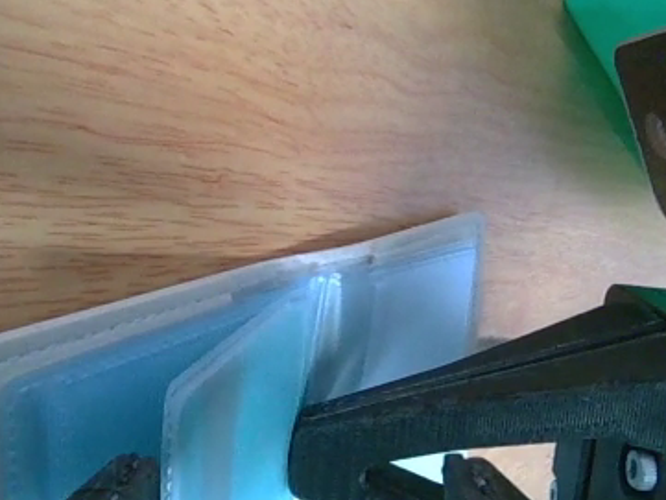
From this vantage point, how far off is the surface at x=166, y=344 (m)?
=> 0.12 meters
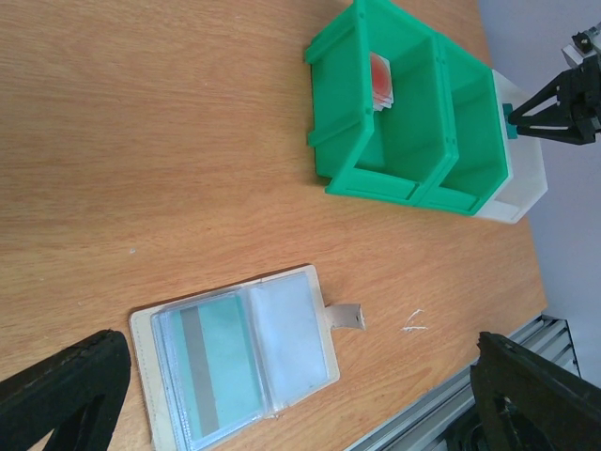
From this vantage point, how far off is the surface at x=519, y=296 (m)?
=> 0.57 meters
